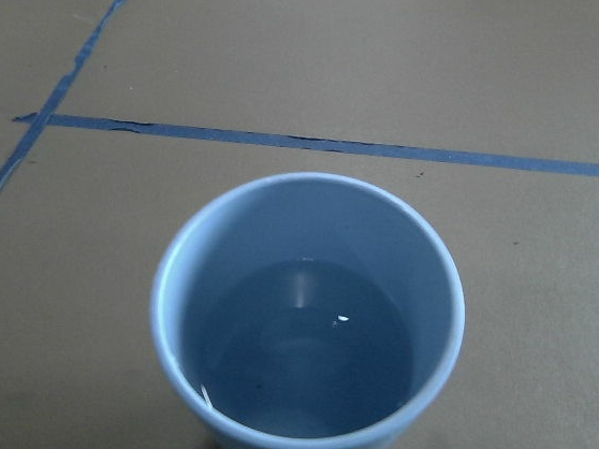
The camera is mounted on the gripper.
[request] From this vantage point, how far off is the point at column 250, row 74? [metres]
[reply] 0.346 m
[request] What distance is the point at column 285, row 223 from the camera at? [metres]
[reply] 0.162 m
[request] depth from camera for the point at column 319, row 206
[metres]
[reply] 0.156 m
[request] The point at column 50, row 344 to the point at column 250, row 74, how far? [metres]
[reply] 0.214 m
